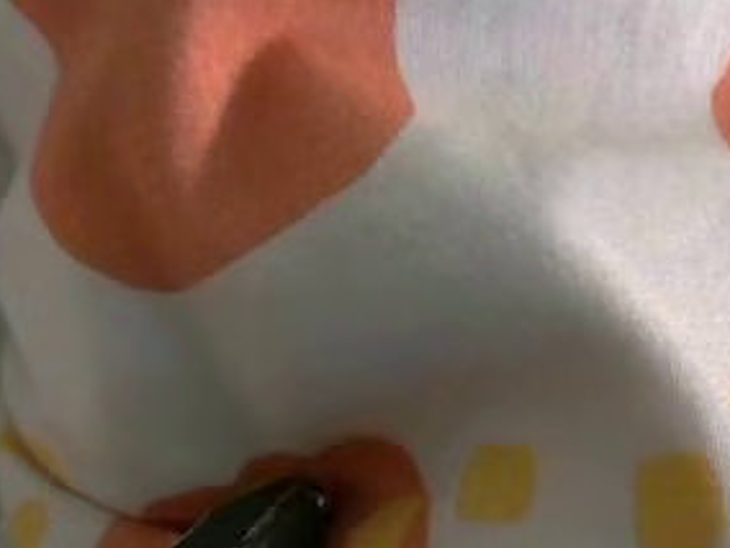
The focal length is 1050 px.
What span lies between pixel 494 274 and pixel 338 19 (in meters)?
0.030

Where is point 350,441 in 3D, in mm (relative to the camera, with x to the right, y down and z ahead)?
(-1, 16, 99)

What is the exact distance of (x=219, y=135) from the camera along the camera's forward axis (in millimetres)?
100

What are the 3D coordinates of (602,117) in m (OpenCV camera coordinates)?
(0.023, -0.016, 0.103)

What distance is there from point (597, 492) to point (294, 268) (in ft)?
0.109

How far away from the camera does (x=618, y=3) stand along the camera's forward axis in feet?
0.354

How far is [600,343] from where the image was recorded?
0.087 m

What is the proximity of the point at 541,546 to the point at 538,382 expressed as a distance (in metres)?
0.014

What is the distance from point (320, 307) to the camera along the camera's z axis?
9.6 centimetres

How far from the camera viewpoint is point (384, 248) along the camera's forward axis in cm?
9.3

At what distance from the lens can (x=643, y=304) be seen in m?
0.088

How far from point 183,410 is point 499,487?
1.30 inches

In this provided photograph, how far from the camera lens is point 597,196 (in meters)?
0.095

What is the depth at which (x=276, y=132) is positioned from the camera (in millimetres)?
99

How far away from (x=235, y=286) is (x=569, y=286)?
30mm

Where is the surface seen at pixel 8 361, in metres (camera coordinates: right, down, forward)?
(-0.038, 0.010, 0.121)

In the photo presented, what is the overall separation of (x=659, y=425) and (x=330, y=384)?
0.100 feet

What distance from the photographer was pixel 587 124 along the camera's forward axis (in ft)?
0.335
